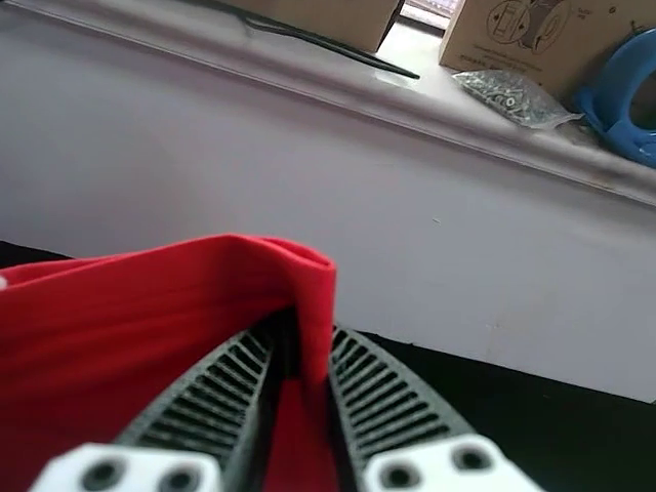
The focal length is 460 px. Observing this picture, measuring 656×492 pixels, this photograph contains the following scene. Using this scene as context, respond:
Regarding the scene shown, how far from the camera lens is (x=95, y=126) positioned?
15.41 inches

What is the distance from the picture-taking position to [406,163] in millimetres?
393

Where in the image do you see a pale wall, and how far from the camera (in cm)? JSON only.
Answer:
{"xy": [309, 165], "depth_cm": 39.7}

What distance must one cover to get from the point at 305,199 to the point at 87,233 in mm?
223

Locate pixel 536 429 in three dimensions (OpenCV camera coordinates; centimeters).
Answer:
(19.9, 18.8, 47.6)

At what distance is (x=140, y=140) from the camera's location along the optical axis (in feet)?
1.300

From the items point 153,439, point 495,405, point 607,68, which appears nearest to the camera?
point 153,439

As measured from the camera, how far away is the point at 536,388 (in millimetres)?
519

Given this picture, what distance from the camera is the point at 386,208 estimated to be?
1.352 feet

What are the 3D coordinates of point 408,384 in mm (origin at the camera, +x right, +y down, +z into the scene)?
(14, 30, 100)

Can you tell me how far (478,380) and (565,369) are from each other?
105mm

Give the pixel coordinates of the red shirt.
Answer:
[124,319]

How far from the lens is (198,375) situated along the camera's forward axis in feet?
0.333

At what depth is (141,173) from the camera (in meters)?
0.414

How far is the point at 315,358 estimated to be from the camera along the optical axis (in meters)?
0.115

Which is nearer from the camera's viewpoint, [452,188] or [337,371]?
[337,371]

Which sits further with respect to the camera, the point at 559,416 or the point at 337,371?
the point at 559,416

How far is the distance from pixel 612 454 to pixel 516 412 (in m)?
0.107

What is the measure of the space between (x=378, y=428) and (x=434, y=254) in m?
0.358
